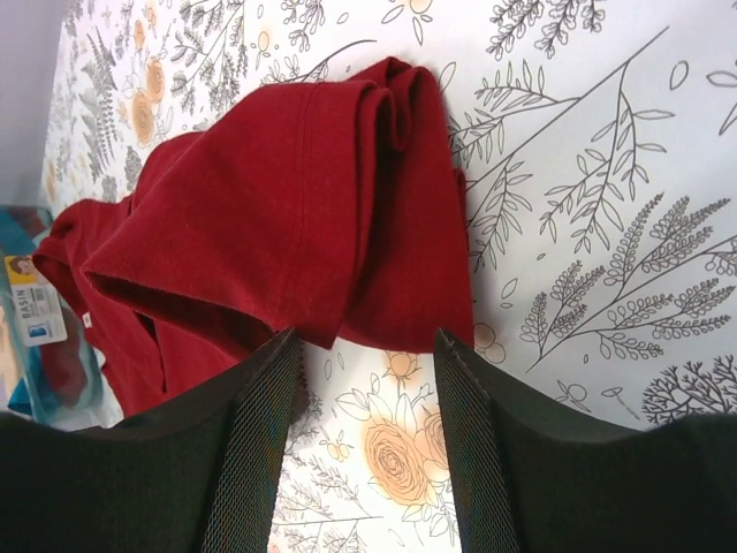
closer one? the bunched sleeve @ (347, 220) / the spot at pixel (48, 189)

Comparing how far the bunched sleeve @ (347, 220) and the spot at pixel (48, 189) are from the camera, the nearer is the bunched sleeve @ (347, 220).

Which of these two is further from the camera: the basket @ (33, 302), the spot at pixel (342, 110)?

Of the basket @ (33, 302) and the spot at pixel (342, 110), the one farther from the camera is the basket @ (33, 302).

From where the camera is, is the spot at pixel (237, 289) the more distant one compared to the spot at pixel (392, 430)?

Nope

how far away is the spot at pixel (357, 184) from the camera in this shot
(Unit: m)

The depth of the spot at pixel (357, 184) is 0.148m.

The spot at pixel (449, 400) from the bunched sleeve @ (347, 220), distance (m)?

The 3D distance between the spot at pixel (449, 400) and the bunched sleeve @ (347, 220) comes to 0.066m.

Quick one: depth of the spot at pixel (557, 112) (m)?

The distance from the camera to the spot at pixel (557, 112) is 0.132m.

